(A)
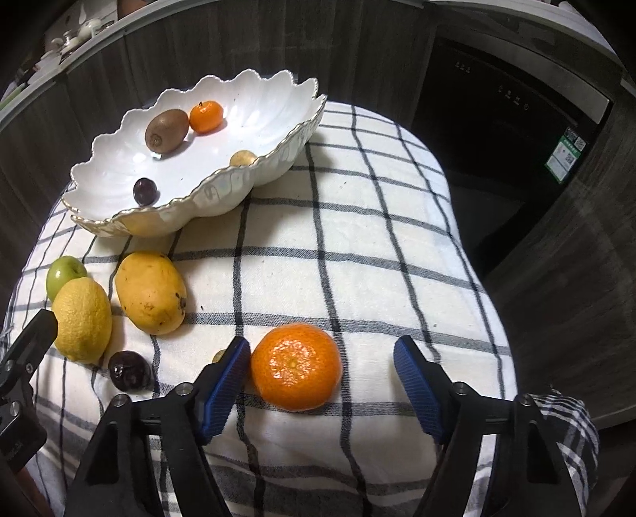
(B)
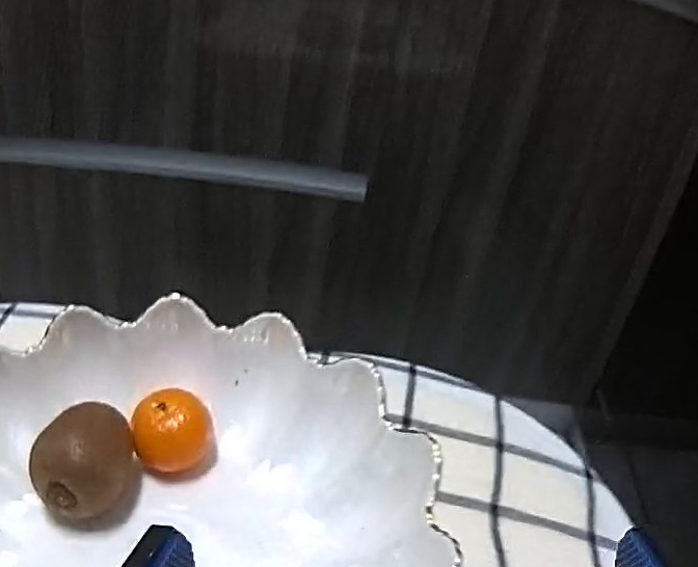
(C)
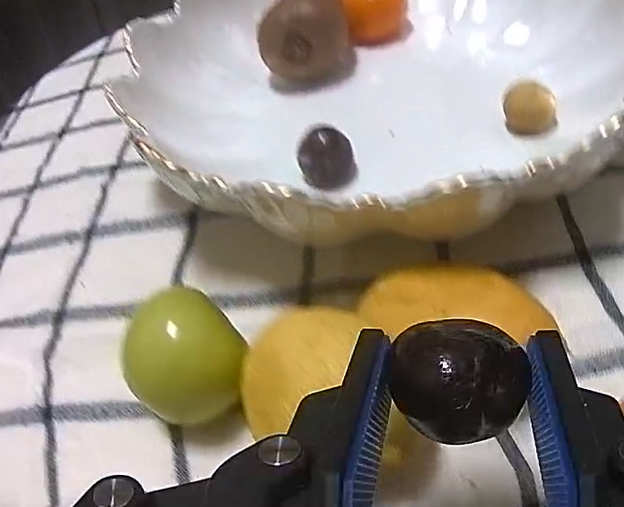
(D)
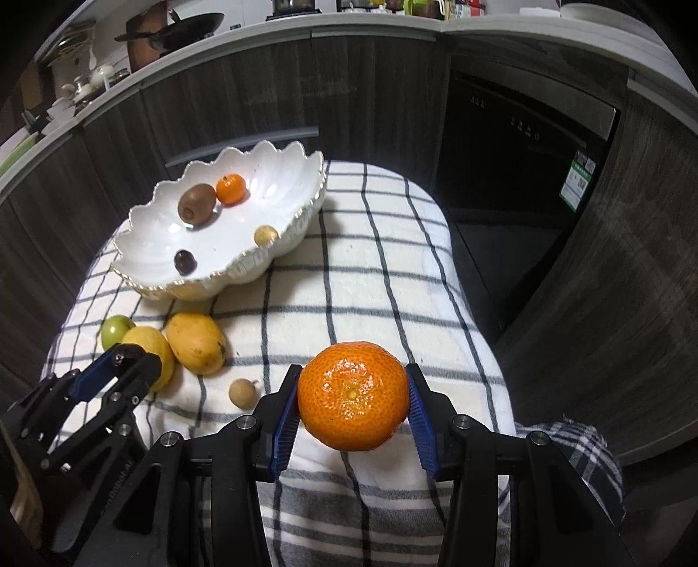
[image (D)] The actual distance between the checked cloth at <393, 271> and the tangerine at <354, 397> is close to 198 mm.
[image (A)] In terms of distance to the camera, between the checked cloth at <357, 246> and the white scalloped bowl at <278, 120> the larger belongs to the white scalloped bowl.
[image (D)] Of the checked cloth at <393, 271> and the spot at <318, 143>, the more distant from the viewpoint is the spot at <318, 143>.
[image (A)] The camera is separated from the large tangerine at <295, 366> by 104 mm.
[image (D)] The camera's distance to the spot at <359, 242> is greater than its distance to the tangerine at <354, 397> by 211 mm.
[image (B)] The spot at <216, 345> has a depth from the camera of 375 mm.
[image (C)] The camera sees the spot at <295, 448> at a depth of 81 mm.
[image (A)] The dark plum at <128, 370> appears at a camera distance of 104 mm.
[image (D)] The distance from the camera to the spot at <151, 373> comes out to 129 mm.
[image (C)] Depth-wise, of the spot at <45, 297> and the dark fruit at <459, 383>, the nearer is the dark fruit at <459, 383>.
